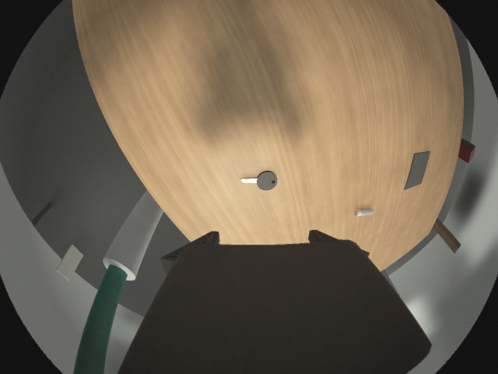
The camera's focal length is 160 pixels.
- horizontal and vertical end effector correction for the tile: right 33.0 centimetres, then up 4.6 centimetres
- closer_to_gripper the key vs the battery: the key
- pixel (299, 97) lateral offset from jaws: right 3.9 centimetres
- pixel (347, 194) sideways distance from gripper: right 13.6 centimetres
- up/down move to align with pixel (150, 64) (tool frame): up 15.8 centimetres
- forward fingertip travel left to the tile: 10.9 centimetres
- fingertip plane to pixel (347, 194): 10.5 centimetres
